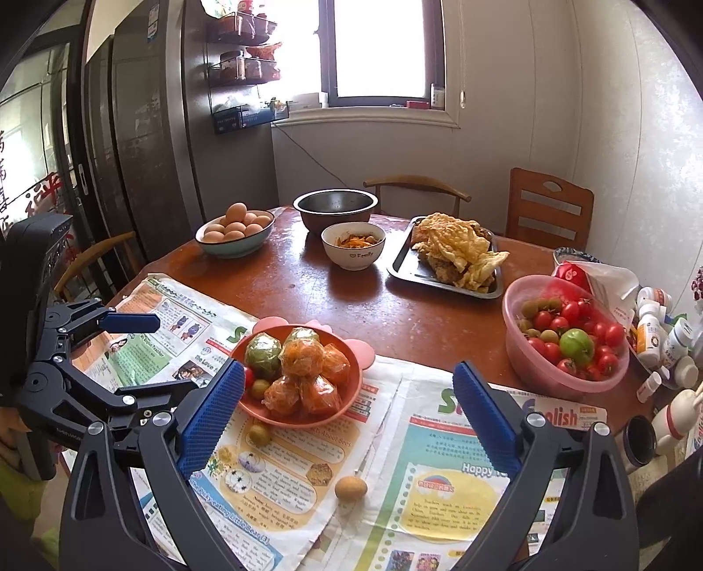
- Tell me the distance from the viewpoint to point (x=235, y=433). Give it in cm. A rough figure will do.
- 23 centimeters
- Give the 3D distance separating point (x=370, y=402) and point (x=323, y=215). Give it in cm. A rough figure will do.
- 37 centimeters
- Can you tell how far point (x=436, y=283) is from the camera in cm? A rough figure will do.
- 41 centimeters
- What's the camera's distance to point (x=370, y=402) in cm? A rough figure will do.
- 27 centimeters
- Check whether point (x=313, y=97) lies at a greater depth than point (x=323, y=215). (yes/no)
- yes
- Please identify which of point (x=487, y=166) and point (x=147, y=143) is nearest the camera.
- point (x=147, y=143)
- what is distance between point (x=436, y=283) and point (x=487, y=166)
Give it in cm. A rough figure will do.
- 94 centimeters
